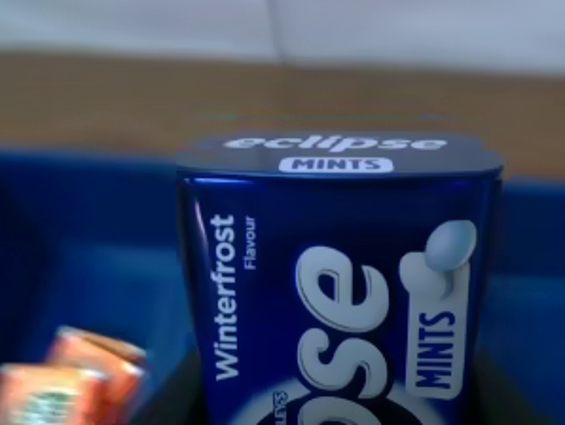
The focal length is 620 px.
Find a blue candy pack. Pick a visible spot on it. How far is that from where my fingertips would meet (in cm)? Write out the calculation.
Where the fingertips would meet: pixel (356, 354), depth ≈ 9.9 cm
Blue candy pack: pixel (340, 221), depth ≈ 6.2 cm
Forward = object depth - fingertip depth = 6.2 - 9.9 = -3.7 cm
Right of the fingertips ≈ -0.2 cm
Down from the fingertips ≈ -2.5 cm
Straight-line distance = √(forward² + right² + down²) = √((-3.7)² + (-0.2)² + (-2.5)²) = 4.5 cm
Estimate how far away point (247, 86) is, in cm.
37.8
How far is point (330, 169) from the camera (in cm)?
6.2
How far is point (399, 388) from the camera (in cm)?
6.5
